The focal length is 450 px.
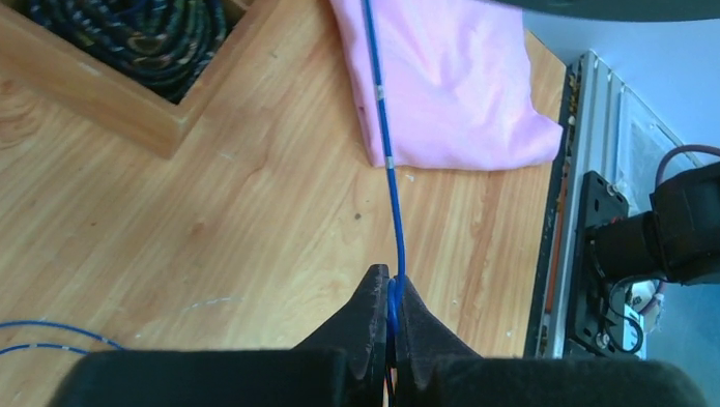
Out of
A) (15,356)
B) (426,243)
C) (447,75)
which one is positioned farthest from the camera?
(447,75)

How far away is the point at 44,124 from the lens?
0.798ft

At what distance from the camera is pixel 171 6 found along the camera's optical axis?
236 millimetres

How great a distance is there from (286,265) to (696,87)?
631mm

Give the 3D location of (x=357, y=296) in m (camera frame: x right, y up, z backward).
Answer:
(0.000, -0.024, -0.116)

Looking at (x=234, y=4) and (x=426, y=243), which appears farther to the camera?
(x=426, y=243)

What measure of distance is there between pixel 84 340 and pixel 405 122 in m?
0.237

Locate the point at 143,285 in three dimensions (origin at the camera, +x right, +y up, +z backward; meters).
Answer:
(-0.112, -0.043, -0.238)

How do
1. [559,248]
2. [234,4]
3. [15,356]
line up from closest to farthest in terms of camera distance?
[15,356]
[234,4]
[559,248]

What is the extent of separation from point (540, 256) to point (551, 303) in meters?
0.045

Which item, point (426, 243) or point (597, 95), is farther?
point (597, 95)

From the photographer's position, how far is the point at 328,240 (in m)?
0.300

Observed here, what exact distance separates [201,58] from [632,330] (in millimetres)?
455

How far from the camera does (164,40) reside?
0.748ft

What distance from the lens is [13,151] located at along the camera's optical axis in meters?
0.232

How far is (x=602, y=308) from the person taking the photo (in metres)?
0.406

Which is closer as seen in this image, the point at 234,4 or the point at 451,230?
the point at 234,4

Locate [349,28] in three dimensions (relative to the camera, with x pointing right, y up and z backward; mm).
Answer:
(-7, 132, -344)

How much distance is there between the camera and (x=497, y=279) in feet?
1.191

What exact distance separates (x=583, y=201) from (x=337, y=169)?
0.287 meters

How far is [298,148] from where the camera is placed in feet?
1.029

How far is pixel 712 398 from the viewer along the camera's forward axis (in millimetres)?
462

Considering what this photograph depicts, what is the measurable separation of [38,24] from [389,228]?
0.734 ft
